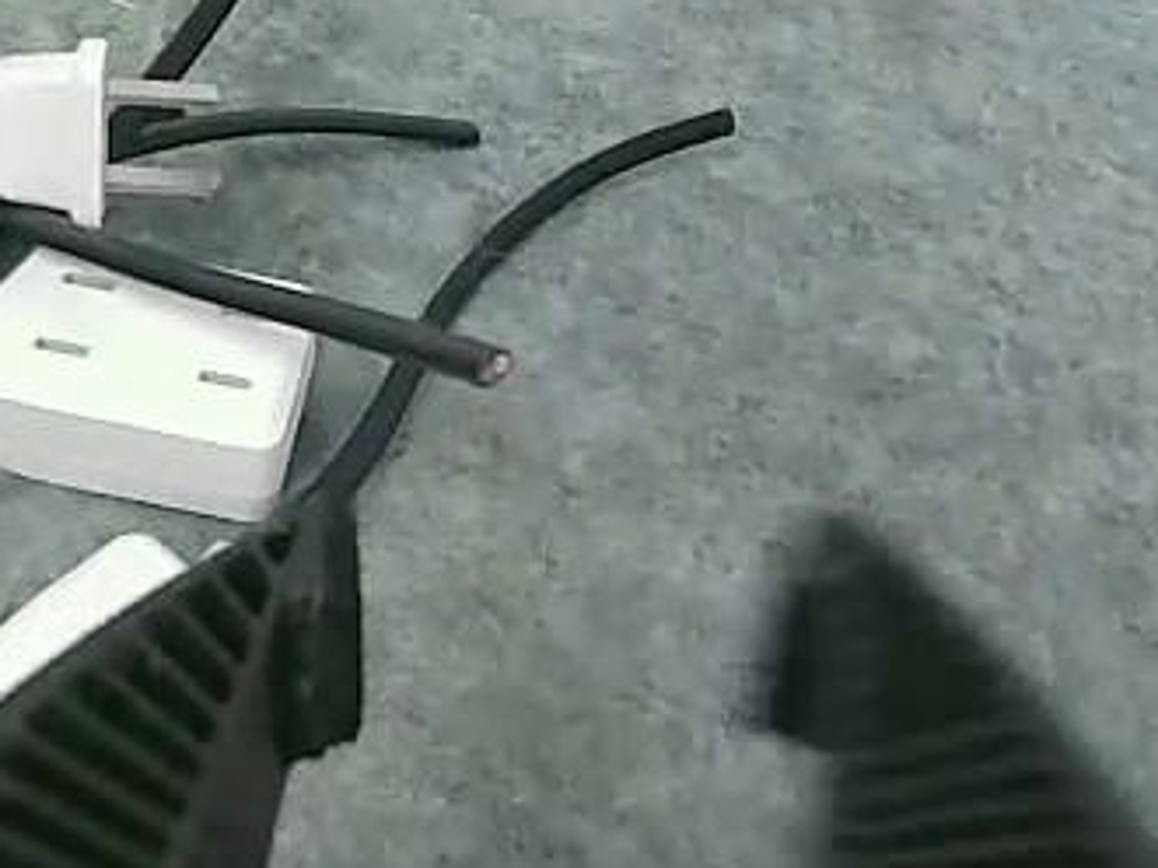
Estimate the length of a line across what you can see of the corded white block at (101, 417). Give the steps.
Actual span ≈ 2.8 cm
Endpoints: (79, 489), (142, 285)
Apparent span = √((142 − 79)² + (489 − 285)²) = 214 px
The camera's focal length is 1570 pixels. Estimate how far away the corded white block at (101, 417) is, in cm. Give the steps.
Distance = focal length × actual span ÷ apparent span = 1570 × 2.8 ÷ 214 = 20.5 cm
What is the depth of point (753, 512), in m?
0.230
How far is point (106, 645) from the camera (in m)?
0.099
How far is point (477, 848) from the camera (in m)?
0.192
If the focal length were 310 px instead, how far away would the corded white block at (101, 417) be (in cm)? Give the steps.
Distance = focal length × actual span ÷ apparent span = 310 × 2.8 ÷ 214 = 4.1 cm
